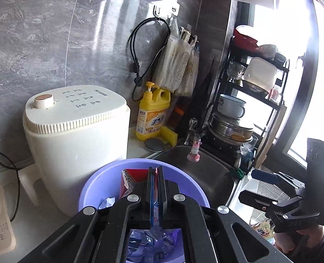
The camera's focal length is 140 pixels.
What's the distance from my viewpoint to the purple plastic bucket located at (94, 190)?
The camera sees the purple plastic bucket located at (94, 190) at a depth of 190 mm.
please estimate depth for the white appliance located at (76, 135)
In camera coordinates, the white appliance located at (76, 135) has a depth of 162 mm.
In this photo, does the dish rack located at (255, 93) lie less than 300 mm from the point the shot was taken from? Write 1 for yes and 0 for no.
0
How far back from the lens is the surface at (159, 75)?
From the lens, the surface at (159, 75) is about 504 mm away.
What is the direct line distance between the surface at (146, 109) and the purple plastic bucket located at (94, 190)?
The actual distance between the surface at (146, 109) and the purple plastic bucket located at (94, 190) is close to 373 mm.
What depth would a depth sensor at the camera report for the surface at (146, 109)?
Along the camera's viewing axis, the surface at (146, 109) is 516 mm out.
distance from camera to the surface at (107, 102)?
The surface at (107, 102) appears at a camera distance of 230 mm.
Q: distance between the white appliance located at (76, 135) and the dish rack located at (255, 93)?
The distance separating the white appliance located at (76, 135) and the dish rack located at (255, 93) is roughly 629 mm.
